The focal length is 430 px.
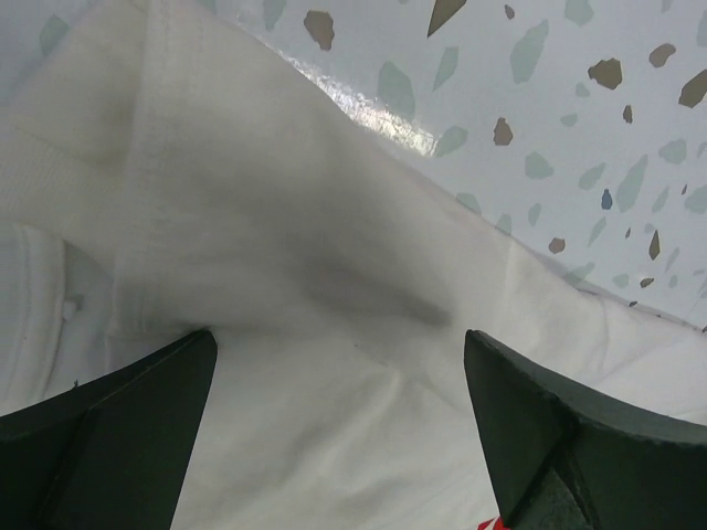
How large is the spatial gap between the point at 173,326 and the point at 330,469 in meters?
0.097

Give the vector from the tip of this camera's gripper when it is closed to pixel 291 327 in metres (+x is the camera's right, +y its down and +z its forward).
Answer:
(-0.018, -0.003, 0.012)

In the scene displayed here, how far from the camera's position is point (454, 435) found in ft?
0.705

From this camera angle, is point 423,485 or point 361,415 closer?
point 361,415

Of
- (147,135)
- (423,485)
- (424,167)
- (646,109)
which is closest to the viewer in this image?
(147,135)

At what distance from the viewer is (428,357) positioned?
0.190m

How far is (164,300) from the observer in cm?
13.5

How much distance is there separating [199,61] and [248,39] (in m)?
0.015

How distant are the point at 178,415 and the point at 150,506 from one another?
23 mm

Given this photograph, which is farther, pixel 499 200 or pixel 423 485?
pixel 423 485

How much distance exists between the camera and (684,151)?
0.674 feet

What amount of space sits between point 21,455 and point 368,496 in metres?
0.172

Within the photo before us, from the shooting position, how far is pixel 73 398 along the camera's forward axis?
0.287 feet

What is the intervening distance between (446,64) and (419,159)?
0.032 m

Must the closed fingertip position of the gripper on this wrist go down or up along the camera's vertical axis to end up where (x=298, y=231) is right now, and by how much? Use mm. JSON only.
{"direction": "up", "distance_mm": 37}

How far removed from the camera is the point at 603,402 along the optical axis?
0.280ft

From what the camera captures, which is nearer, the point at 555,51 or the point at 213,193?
the point at 213,193

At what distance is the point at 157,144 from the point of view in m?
0.120

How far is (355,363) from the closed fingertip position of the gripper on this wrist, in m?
0.034

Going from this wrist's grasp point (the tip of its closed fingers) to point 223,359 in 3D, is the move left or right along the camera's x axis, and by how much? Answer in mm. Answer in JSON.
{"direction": "left", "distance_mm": 41}

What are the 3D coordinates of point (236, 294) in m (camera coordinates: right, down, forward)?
(-0.042, 0.009, 0.145)

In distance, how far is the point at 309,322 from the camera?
163 mm

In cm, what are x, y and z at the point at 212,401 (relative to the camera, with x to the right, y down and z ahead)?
(-5.4, 4.9, 15.7)

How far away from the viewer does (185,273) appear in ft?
0.442

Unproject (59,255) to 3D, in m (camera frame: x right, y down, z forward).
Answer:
(-0.087, -0.004, 0.123)

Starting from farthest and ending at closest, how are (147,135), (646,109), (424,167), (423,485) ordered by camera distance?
(423,485) > (646,109) > (424,167) > (147,135)

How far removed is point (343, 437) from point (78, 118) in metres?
0.151
